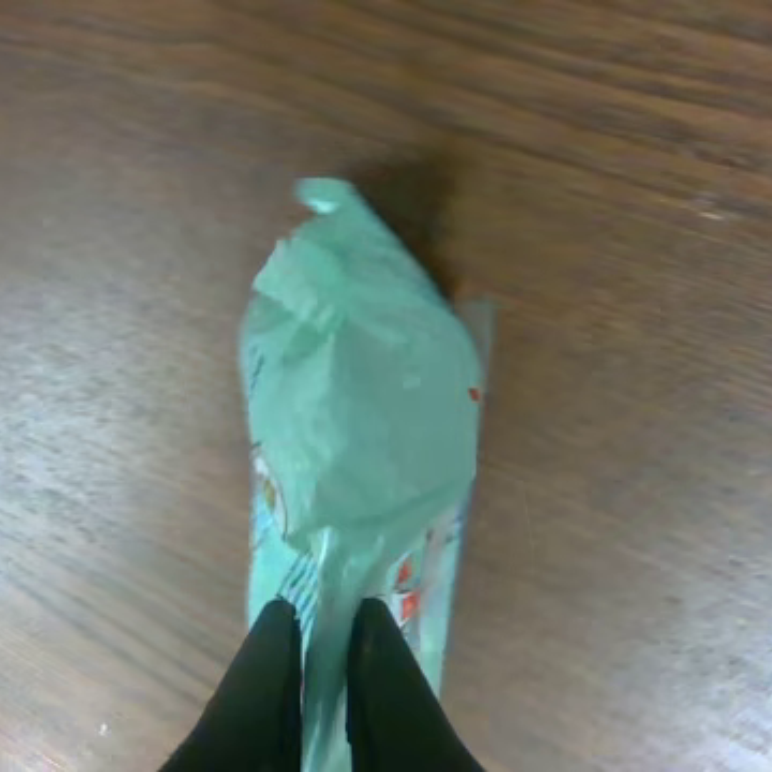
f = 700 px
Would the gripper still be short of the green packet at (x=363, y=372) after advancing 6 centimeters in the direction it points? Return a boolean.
False
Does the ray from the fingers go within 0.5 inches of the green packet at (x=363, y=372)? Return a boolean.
False
